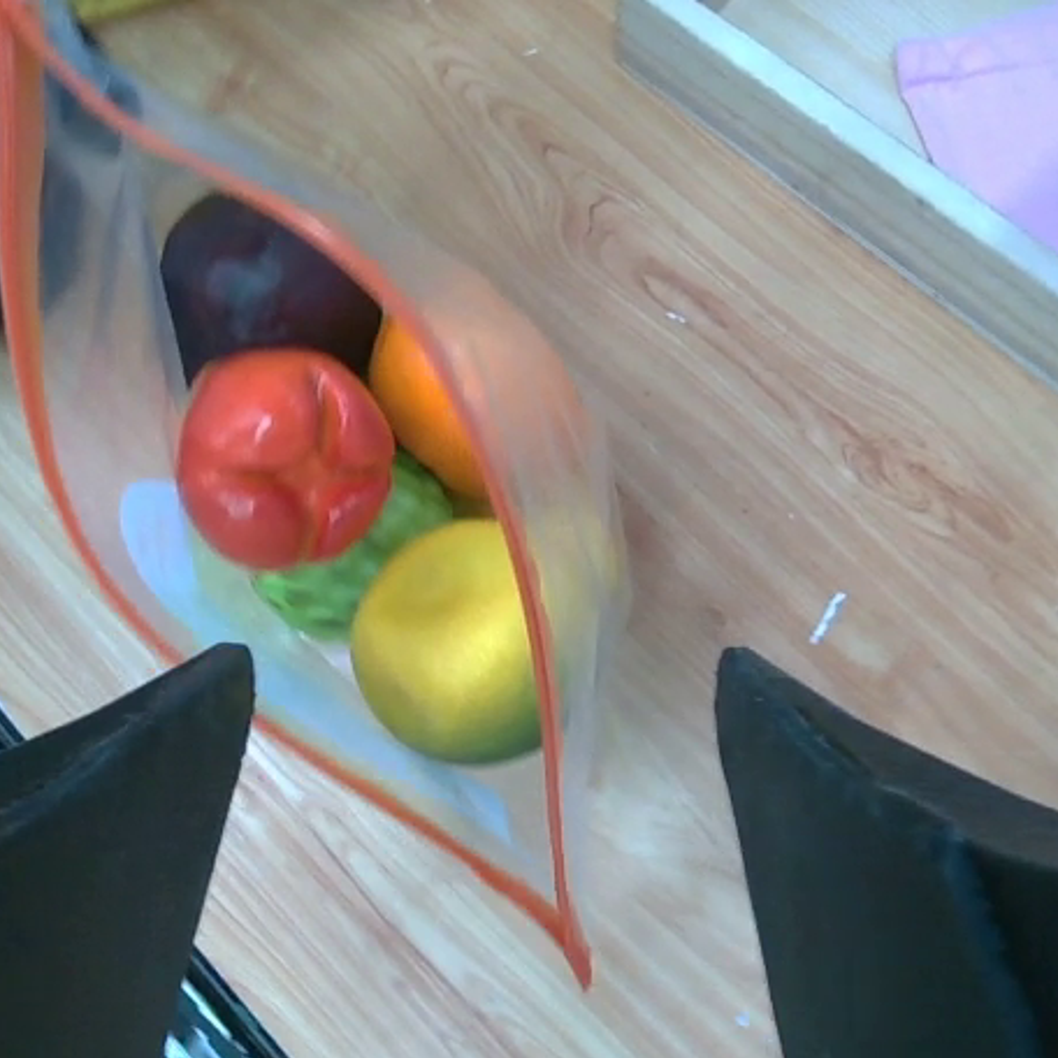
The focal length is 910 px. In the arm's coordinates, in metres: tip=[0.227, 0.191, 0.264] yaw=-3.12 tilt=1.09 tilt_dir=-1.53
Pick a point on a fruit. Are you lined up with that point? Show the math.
Fruit: at (286, 446)
Going straight down, the gripper lands at: (508, 700)
Offset right in the picture: about -0.057 m
Offset up in the picture: about 0.064 m
Picture right, in the arm's axes = (cos(yaw), sin(yaw)) = (cos(-3.12), sin(-3.12)) = (-1.000, -0.022)
Picture up, in the arm's axes = (-sin(yaw), cos(yaw)) = (0.022, -1.000)
Move = offset right * picture right + offset up * picture up = -0.057 * (-1.000, -0.022) + 0.064 * (0.022, -1.000) = (0.058, -0.063) m
Target = tip + move = (0.227, 0.191) + (0.058, -0.063) = (0.285, 0.128) m
Length of the move = sqrt(0.058^2 + (-0.063)^2) = 0.086 m
Lined up (within 0.02 m)? 0.086 >= 0.02, so no
